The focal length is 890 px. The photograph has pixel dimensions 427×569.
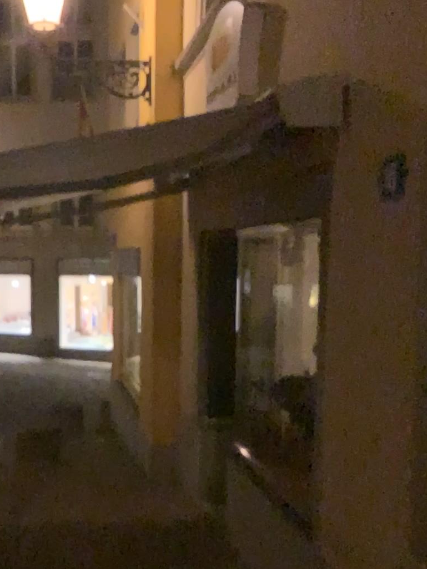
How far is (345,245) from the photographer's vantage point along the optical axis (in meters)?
3.78

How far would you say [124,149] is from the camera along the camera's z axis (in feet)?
14.5

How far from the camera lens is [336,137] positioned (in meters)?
3.82

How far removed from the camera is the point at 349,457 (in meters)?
3.75

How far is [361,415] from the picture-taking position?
368 centimetres

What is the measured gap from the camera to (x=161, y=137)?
171 inches

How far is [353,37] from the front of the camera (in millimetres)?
3739
